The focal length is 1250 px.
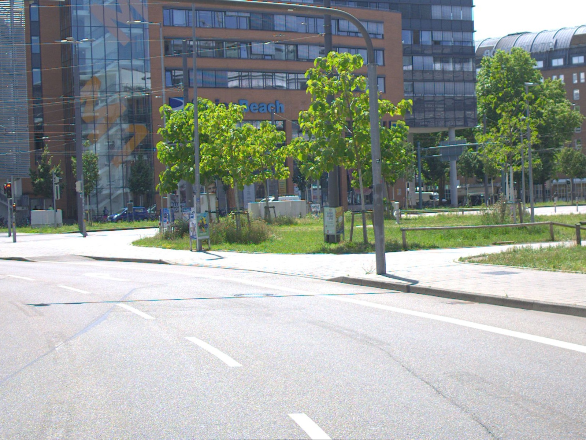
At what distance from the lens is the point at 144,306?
20.6 meters

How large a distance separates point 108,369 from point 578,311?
7.35m

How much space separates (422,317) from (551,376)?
254 inches

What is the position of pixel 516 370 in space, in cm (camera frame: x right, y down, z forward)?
(209, 140, 1172)

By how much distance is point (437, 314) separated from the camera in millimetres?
18490

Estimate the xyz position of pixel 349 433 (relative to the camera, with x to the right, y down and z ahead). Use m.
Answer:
(0.39, 1.45, 8.60)

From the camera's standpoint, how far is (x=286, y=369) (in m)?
12.2

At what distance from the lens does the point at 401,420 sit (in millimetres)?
9131

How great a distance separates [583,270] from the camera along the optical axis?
23031mm

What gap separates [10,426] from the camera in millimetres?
9075

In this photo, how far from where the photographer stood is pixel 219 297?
73.7ft

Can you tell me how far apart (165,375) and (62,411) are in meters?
2.32

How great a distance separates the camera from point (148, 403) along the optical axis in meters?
10.3

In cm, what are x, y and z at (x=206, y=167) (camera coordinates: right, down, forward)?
(-358, -214, 5158)

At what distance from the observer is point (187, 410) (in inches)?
381

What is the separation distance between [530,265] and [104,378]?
15090mm

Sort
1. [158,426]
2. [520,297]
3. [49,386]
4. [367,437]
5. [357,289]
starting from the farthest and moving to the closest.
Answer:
[357,289]
[520,297]
[49,386]
[158,426]
[367,437]

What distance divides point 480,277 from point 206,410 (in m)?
14.8

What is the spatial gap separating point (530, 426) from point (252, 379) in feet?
10.9

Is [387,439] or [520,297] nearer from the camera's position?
[387,439]

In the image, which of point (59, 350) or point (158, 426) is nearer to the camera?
point (158, 426)

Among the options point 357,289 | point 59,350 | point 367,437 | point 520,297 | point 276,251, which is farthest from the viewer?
point 276,251

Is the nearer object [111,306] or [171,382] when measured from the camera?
[171,382]
